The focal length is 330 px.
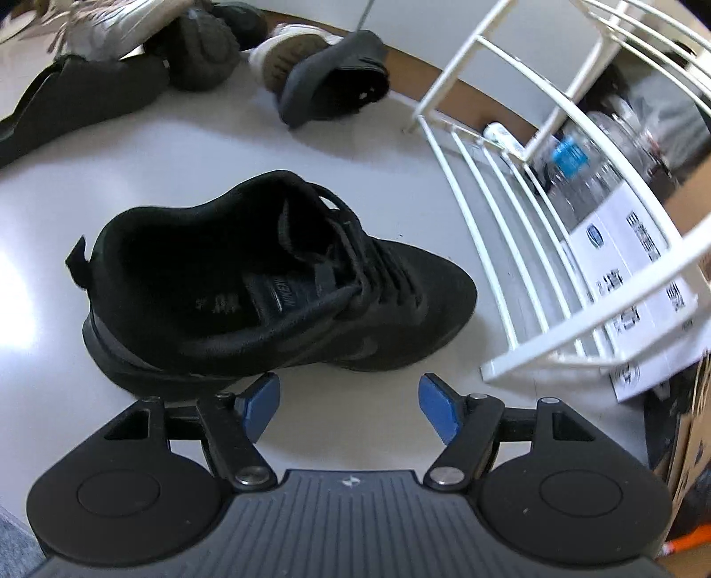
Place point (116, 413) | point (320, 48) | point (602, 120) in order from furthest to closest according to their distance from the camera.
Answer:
point (602, 120)
point (320, 48)
point (116, 413)

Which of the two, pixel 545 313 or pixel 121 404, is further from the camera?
pixel 545 313

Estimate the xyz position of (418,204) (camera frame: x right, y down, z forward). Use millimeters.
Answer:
(79, -120, 383)

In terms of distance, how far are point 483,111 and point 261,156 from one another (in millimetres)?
527

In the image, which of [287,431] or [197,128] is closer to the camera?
[287,431]

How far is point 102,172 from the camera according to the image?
0.785ft

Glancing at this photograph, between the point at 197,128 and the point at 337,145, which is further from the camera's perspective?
the point at 337,145

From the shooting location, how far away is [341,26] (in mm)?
457

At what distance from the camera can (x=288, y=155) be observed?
0.342 metres

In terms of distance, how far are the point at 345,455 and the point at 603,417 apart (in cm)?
37.1

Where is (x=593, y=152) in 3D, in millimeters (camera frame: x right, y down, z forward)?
(513, -322, 512)

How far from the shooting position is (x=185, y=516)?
0.134 ft

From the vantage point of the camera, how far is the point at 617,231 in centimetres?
37.1

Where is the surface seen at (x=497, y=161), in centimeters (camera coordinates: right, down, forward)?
(27.2, -26.9, 54.1)

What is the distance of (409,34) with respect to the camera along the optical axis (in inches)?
18.22

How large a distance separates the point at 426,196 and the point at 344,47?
0.244 meters

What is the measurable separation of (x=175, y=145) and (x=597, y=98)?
0.815 metres

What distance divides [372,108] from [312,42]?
17.0 centimetres

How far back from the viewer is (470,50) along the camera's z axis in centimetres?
34.4

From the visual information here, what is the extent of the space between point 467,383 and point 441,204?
236 millimetres

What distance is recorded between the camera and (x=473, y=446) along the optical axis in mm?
67

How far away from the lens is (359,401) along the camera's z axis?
234 millimetres

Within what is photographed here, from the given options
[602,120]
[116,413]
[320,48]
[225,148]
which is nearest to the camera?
[116,413]
